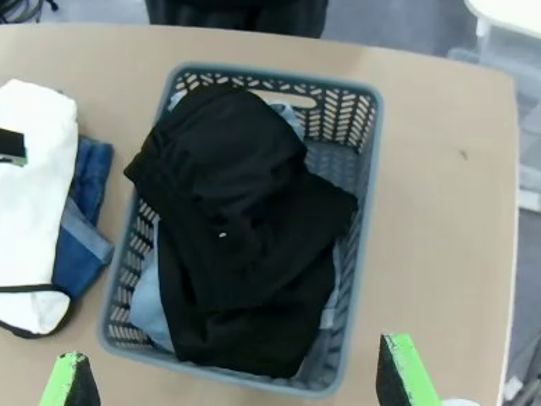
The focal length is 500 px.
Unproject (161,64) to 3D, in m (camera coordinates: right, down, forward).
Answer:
(-0.148, -0.192, 0.663)

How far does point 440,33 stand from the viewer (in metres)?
1.720

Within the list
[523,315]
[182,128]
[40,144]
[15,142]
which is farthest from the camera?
[523,315]

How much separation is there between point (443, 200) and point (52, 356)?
50.2 cm

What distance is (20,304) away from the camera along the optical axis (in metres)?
0.518

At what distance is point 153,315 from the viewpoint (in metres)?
0.454

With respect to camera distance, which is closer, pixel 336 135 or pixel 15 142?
pixel 15 142

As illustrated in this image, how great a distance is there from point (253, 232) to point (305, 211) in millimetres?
81

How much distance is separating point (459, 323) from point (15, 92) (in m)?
0.603

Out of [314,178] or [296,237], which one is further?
[314,178]

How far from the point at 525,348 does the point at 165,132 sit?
1.348 meters

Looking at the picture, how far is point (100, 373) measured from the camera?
530mm

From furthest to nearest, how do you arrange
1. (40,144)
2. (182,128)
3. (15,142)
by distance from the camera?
(40,144), (15,142), (182,128)

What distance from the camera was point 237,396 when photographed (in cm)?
51.5

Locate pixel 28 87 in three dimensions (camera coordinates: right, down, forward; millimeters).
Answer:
(-305, -149, 575)

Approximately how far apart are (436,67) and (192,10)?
45.2cm

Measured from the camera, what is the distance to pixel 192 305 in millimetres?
443

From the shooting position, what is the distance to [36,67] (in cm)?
68.2

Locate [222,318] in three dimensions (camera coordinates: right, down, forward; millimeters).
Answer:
(-43, 104, 444)

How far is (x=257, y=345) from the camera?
45.3cm

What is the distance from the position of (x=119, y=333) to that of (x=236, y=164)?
19.7cm

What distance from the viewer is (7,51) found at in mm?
700

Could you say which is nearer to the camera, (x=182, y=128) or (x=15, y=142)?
(x=182, y=128)
